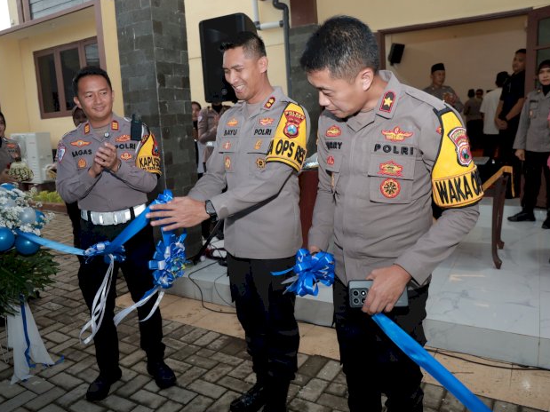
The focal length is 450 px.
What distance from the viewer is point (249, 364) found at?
319cm

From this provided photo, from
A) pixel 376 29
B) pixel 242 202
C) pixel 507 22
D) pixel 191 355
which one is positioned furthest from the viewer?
pixel 507 22

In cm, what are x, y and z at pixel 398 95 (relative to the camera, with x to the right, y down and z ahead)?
(45, -40, 163)

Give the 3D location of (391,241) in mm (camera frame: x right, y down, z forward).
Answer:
(436, 131, 1700)

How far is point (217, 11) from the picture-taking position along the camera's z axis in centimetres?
898

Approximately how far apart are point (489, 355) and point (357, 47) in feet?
8.27

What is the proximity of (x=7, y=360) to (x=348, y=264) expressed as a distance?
2990 millimetres

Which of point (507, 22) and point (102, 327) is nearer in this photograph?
point (102, 327)

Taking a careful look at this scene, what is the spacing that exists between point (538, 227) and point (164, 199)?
5.02 m

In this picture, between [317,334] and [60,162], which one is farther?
[317,334]

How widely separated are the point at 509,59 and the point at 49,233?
1304 cm

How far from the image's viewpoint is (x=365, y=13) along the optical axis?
7.47 m

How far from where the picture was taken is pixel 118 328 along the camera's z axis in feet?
12.5

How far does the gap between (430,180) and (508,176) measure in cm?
320

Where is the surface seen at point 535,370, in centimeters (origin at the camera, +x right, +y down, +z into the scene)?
(167, 106, 296)

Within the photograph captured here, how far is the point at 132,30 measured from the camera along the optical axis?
462cm

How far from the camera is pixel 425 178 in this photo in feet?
5.43

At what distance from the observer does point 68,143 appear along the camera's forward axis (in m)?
2.70

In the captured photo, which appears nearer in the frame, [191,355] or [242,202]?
[242,202]

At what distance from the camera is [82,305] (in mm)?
4457

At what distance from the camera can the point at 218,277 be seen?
4410mm

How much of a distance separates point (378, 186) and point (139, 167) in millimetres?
1622

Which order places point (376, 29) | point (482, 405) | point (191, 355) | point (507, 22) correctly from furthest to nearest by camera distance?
point (507, 22) > point (376, 29) > point (191, 355) > point (482, 405)
